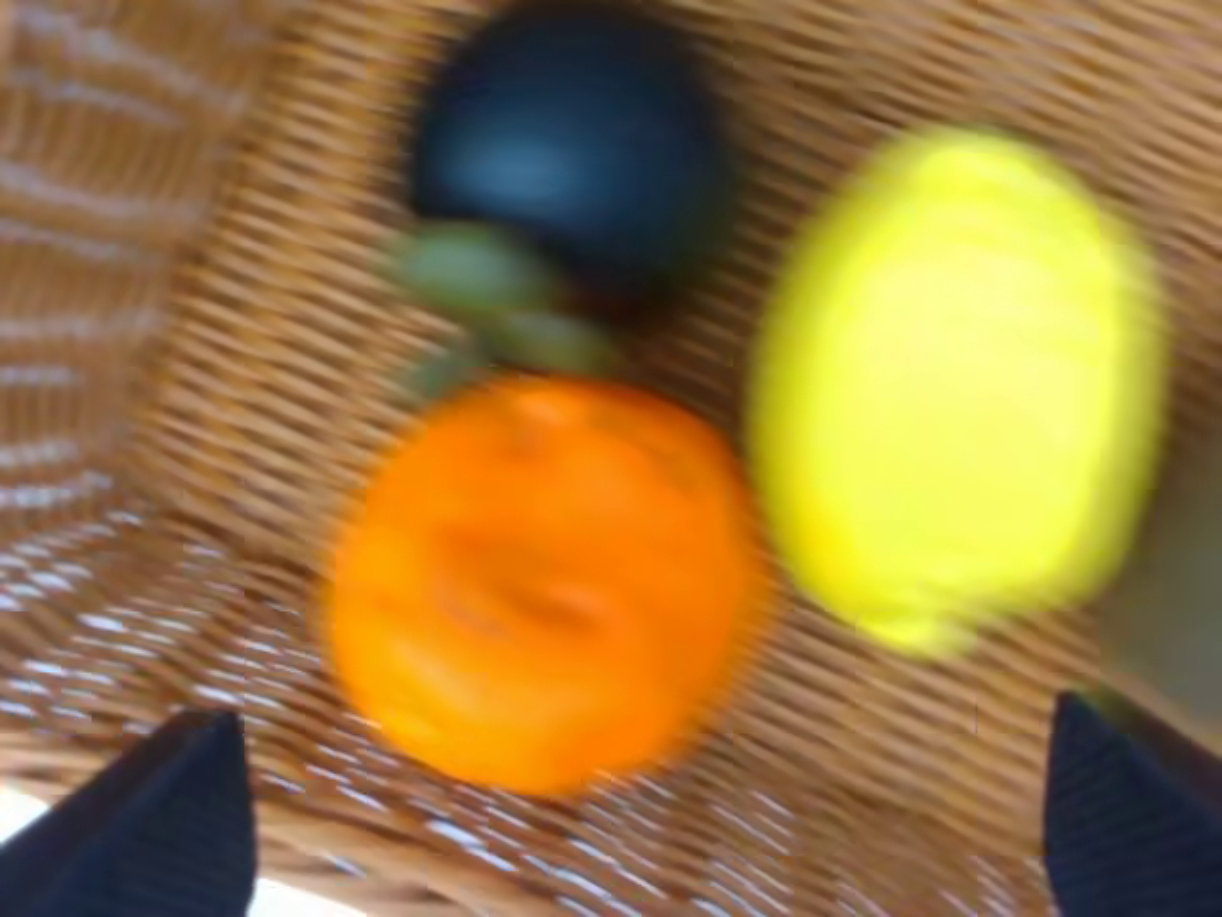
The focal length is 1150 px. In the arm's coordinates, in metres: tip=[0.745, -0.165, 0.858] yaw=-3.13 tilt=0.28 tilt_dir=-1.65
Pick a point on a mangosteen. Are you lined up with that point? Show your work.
Mangosteen: pixel (568, 157)
Where the gripper would land: (611, 542)
Gap right in the image ≈ -0.008 m
Gap up in the image ≈ 0.074 m
Image right, in the arm's axes = (cos(yaw), sin(yaw)) = (cos(-3.13), sin(-3.13)) = (-1.000, -0.012)
Image up, in the arm's axes = (-sin(yaw), cos(yaw)) = (0.012, -1.000)
Move = gap right · image right + gap up · image up = -0.008 · (-1.000, -0.012) + 0.074 · (0.012, -1.000) = (0.009, -0.074) m
Goal = tip + move = (0.745, -0.165) + (0.009, -0.074) = (0.754, -0.239) m
Distance to move = √(0.009² + (-0.074)²) = 0.075 m
Lined up (within 0.02 m)? 0.075 ≥ 0.02, so no
